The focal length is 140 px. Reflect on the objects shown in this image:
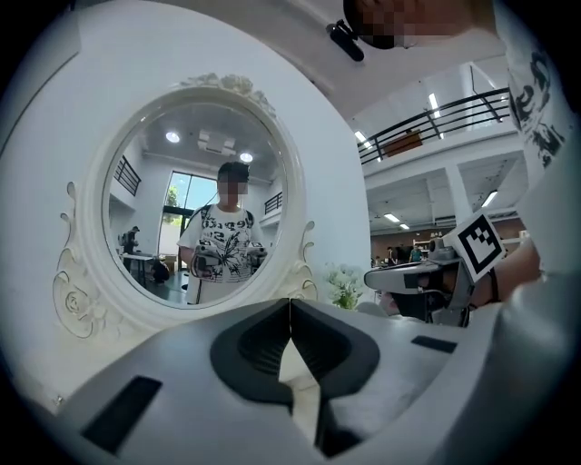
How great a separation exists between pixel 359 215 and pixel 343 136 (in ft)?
1.785

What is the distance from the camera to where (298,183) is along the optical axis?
386mm

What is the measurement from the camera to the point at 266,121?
35.4cm

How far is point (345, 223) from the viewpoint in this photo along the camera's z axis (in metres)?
0.594

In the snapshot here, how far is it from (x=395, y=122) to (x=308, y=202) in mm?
5268

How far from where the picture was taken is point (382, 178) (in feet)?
7.890

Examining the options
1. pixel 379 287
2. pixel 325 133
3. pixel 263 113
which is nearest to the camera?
pixel 379 287

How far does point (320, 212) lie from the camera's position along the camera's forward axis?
1.547 ft

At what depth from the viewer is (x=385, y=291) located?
15.8cm

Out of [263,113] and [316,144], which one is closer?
[263,113]

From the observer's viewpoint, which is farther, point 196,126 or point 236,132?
point 236,132

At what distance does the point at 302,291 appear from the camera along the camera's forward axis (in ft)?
1.204

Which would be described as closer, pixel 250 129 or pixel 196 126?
pixel 196 126

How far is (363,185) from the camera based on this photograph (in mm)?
859

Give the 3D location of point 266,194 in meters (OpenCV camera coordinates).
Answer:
(-0.065, -0.103, 0.366)

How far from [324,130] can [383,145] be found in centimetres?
309.3

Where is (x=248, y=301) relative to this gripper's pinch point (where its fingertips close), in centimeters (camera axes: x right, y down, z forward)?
(-9.9, 9.6, 16.3)

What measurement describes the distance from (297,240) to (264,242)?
8.6 centimetres

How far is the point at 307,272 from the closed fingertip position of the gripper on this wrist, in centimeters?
28.1

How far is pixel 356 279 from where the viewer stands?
354mm

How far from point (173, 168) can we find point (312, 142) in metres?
0.499

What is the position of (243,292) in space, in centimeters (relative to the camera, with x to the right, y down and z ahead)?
(-10.2, 13.3, 27.8)

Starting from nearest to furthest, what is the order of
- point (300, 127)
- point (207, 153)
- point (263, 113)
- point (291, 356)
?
point (291, 356), point (207, 153), point (263, 113), point (300, 127)

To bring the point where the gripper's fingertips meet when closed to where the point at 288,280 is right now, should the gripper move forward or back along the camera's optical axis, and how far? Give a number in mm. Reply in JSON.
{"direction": "forward", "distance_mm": 231}

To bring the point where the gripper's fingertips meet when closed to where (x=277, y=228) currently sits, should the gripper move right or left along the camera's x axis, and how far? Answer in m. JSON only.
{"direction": "left", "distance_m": 0.042}

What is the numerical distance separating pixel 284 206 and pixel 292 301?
307 mm

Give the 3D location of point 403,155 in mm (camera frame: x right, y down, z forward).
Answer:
(2173, -1474, 1995)
